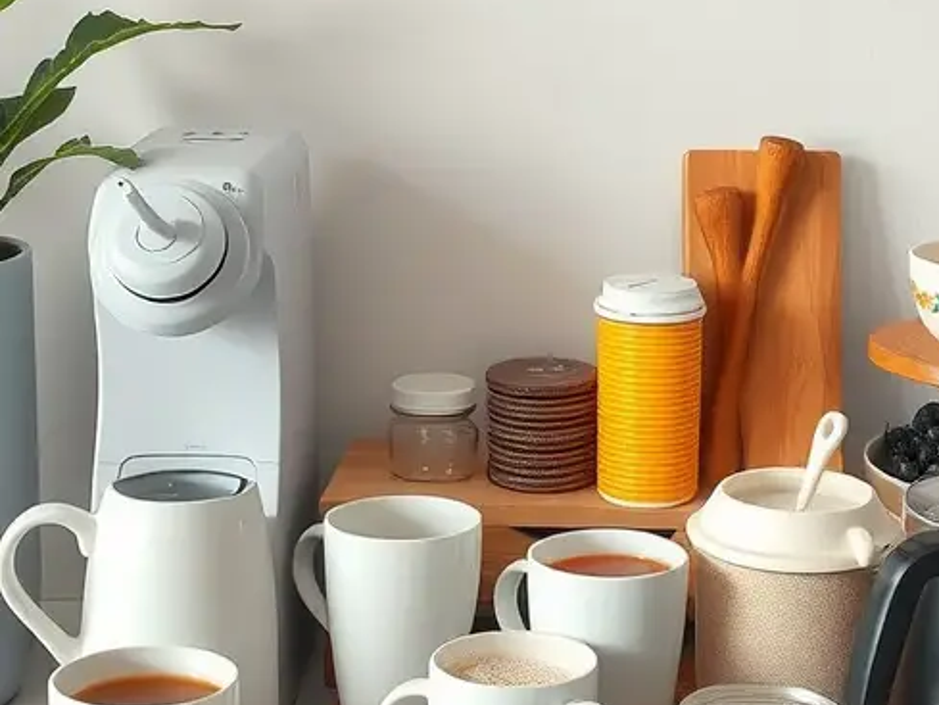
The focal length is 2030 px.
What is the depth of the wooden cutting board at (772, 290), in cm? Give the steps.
Opposite edges: (764, 137), (762, 464)
Real size parallel to the image plane ≈ 24.3 cm
Size in the image = sqrt((764 - 762)^2 + (464 - 137)^2) = 327 px
Distance from the camera = focal length * real size / size in the image = 2030 * 24.3 / 327 = 150.9 cm
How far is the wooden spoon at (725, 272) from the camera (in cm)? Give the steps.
Opposite edges: (719, 187), (729, 472)
Real size parallel to the image plane ≈ 20.8 cm
Size in the image = sqrt((729 - 719)^2 + (472 - 187)^2) = 285 px
Distance from the camera = focal length * real size / size in the image = 2030 * 20.8 / 285 = 148.2 cm
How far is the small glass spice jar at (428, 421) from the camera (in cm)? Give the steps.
Opposite edges: (433, 373), (433, 484)
Real size parallel to the image plane ≈ 7.8 cm
Size in the image = 484 - 373 = 111 px
Distance from the camera = focal length * real size / size in the image = 2030 * 7.8 / 111 = 142.6 cm
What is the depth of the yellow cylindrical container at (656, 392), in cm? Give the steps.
Opposite edges: (649, 277), (649, 507)
Real size parallel to the image plane ≈ 15.8 cm
Size in the image = 507 - 277 = 230 px
Distance from the camera = focal length * real size / size in the image = 2030 * 15.8 / 230 = 139.5 cm
